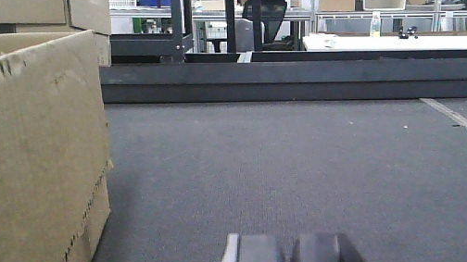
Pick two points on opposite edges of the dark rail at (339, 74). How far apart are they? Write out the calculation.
Real size: about 8.1 cm
Edges: (339, 61), (340, 99)
Apparent size = sqrt((340 - 339)^2 + (99 - 61)^2) = 38 px
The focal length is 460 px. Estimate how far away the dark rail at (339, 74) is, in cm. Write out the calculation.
Distance = focal length * real size / apparent size = 460 * 8.1 / 38 = 98.1 cm
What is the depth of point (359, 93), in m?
0.98
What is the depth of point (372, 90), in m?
0.98
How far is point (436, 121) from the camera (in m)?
0.83
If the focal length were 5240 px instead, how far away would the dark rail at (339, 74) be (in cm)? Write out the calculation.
Distance = focal length * real size / apparent size = 5240 * 8.1 / 38 = 1116.9 cm
